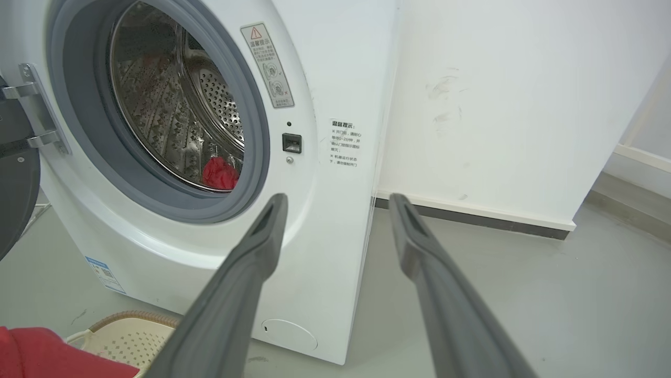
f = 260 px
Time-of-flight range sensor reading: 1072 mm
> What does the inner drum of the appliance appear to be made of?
The drum appears to be made of perforated metal, likely stainless steel.
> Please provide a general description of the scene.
A white front-loading washing machine stands with its door open on a smooth grey floor, and a red item lies inside its drum. A light-coloured perforated basket and some red material are visible at the lower left. The two dark fingers of a gripper extend into view from the bottom edge.
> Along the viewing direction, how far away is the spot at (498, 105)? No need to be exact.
~73cm
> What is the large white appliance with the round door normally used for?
Washing clothes
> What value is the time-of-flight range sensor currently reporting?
The time-of-flight range sensor is reporting 1072 mm.
